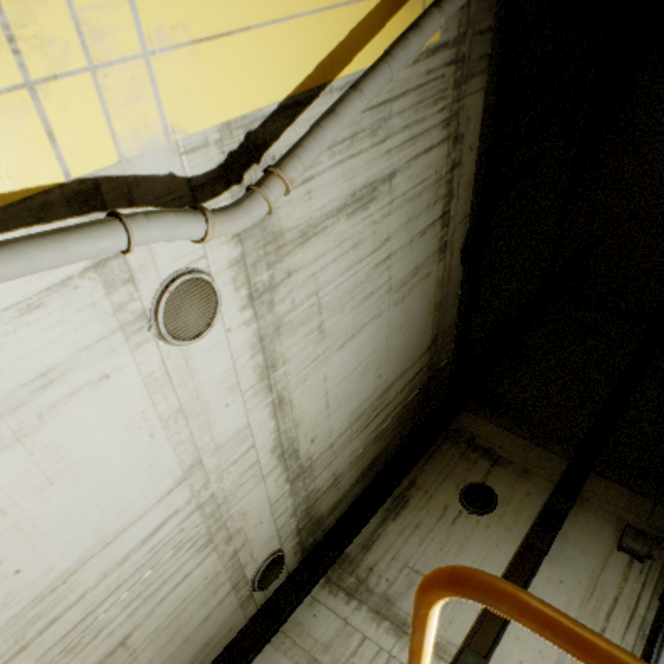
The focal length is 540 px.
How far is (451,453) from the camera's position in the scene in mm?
12314

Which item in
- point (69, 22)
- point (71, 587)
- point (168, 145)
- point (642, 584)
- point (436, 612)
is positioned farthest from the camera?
point (642, 584)

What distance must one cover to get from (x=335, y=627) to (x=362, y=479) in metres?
2.97

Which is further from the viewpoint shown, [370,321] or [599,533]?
[599,533]

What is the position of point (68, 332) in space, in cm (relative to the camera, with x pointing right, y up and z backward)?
(-221, -4, -486)

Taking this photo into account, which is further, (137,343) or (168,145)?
(137,343)

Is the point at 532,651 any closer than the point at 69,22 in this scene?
No

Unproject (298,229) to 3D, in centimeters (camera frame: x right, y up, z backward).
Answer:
(-37, 119, -672)

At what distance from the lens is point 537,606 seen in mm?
1153

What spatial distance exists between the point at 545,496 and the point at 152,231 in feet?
33.1

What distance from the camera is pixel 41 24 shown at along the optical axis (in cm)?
401

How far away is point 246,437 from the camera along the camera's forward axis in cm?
738

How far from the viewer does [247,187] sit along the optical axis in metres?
5.30

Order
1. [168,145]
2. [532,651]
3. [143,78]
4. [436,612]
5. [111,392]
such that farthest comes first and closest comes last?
[532,651] > [111,392] > [168,145] > [143,78] > [436,612]

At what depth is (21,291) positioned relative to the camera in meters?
4.45

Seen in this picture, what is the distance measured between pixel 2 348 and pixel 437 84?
648 cm

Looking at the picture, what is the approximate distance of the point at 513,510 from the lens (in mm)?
10956

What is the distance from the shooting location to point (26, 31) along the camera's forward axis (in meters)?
3.96

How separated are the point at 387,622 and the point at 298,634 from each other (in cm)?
164

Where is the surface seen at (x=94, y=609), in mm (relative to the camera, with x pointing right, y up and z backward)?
(-2748, -3263, -6236)

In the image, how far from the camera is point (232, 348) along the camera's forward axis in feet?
21.5

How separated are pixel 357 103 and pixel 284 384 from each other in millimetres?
3697

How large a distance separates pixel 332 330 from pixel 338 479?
3.59 m
